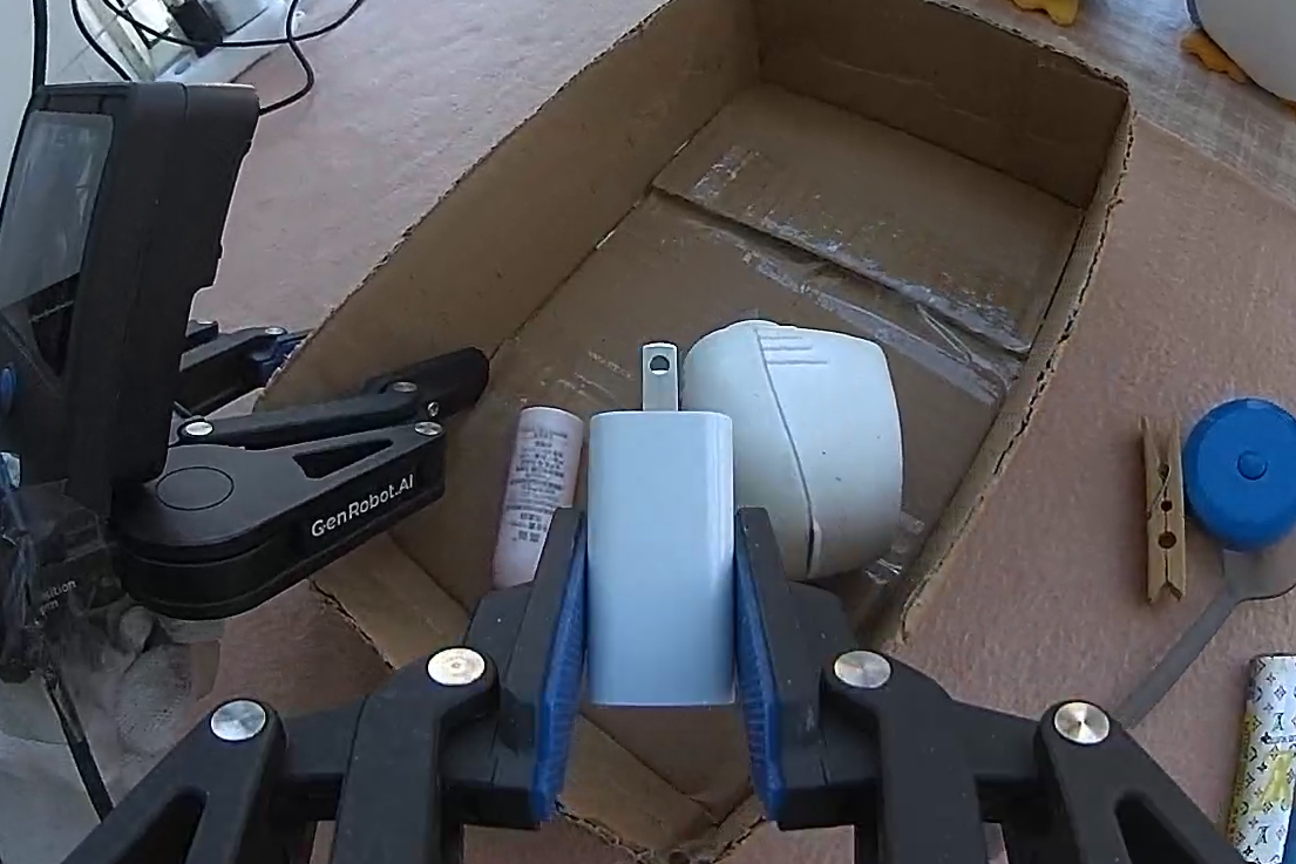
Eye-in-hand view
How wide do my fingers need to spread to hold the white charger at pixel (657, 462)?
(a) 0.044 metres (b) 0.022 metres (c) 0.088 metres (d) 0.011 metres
(b)
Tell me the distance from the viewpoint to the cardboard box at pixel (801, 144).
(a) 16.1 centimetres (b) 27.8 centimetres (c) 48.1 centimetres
(b)
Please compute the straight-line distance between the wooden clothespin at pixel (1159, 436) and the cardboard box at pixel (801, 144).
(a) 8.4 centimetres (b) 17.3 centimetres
(b)
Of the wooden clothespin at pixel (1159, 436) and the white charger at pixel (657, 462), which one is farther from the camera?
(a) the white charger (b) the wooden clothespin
(b)
